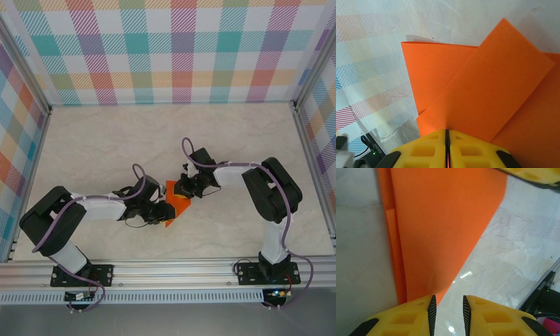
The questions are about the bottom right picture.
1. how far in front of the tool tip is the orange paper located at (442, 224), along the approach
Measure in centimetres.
1.4
